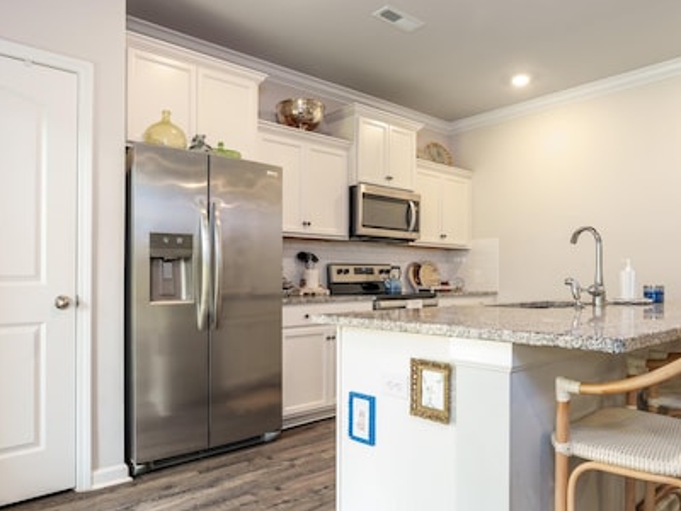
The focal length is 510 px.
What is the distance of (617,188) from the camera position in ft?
13.4

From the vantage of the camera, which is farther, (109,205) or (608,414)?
(109,205)

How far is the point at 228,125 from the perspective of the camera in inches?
130

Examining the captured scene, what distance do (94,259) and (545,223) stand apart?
3664 millimetres

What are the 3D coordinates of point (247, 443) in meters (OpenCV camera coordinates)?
(-0.56, 1.14, 3.07)

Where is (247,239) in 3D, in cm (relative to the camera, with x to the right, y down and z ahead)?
(-54, -9, 304)

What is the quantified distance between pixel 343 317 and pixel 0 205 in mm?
1673

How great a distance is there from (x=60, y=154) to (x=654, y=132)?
4006 millimetres

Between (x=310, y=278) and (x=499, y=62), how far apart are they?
86.4 inches

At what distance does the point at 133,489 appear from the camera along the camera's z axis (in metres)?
2.48

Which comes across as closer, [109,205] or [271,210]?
[109,205]

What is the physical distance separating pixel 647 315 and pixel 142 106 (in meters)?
2.71

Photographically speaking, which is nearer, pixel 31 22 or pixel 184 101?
pixel 31 22

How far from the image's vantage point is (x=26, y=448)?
2.35 meters

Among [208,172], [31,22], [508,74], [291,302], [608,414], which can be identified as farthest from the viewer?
[508,74]

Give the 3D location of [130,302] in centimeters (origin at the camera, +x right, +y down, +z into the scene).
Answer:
(-107, 24, 266)

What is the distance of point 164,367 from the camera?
2.71 m

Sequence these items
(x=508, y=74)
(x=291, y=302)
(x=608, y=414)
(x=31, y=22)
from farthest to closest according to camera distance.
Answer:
(x=508, y=74) → (x=291, y=302) → (x=31, y=22) → (x=608, y=414)

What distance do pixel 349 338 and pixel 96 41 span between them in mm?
1982

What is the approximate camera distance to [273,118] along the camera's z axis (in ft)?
13.5

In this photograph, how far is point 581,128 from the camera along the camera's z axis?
4314 millimetres

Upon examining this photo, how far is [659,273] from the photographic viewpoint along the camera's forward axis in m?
3.80

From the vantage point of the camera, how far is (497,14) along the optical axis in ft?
10.4
